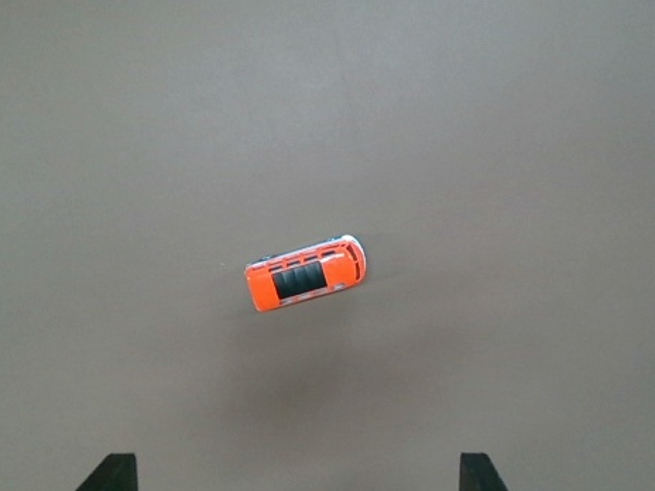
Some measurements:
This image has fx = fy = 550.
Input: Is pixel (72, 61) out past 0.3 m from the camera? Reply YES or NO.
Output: YES
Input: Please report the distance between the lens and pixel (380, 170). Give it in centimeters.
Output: 57.7 cm or so.
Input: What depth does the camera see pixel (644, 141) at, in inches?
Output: Close to 22.4 in.
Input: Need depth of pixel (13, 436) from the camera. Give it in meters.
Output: Looks like 0.623 m.
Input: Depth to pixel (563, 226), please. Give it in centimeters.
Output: About 58.4 cm from the camera.
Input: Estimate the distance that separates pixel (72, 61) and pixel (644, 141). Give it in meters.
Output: I'd say 0.599 m.
